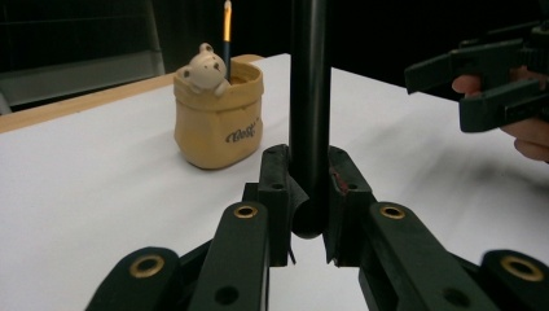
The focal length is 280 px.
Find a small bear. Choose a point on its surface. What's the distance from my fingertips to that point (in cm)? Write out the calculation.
Where the fingertips would meet: at (298, 174), depth ~ 11.4 cm
Small bear: at (205, 71), depth ~ 19.9 cm
Ahead = object depth - fingertip depth = 19.9 - 11.4 = 8.5 cm
Right of the fingertips ~ -5.9 cm
Down from the fingertips ~ -6.7 cm
Straight-line distance = sqrt(ahead**2 + right**2 + down**2) = sqrt(8.5**2 + (-5.9)**2 + (-6.7)**2) = 12.3 cm
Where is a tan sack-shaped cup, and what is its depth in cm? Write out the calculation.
Pixel: (218, 134)
Edges: (176, 114), (260, 114)
Size in pixels = 260 - 176 = 84 px
True size ~ 7.4 cm
Depth = focal length * true size / size in pixels = 280 * 7.4 / 84 = 24.7 cm
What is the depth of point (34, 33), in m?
1.256
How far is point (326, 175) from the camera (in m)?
0.080
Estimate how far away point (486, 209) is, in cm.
23.3
